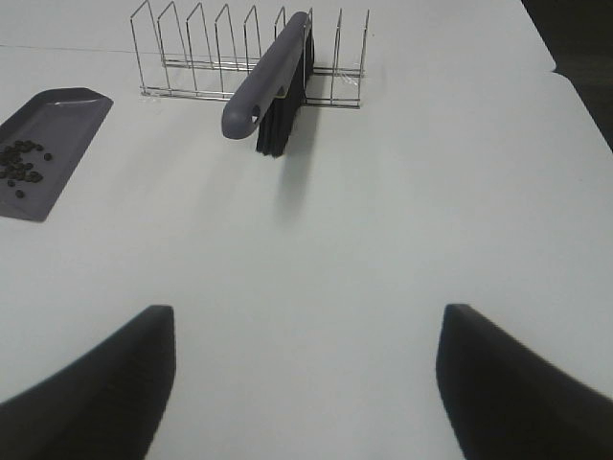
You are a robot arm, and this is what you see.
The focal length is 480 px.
Prompt: Could you work out the full three-part move from my fingertips to the brush seen at (268, 81)? Answer in a sentence.
Response: Getting the fingertips onto the brush seen at (268, 81) requires moving 2.9 centimeters left, 2.6 centimeters up and 37.5 centimeters forward.

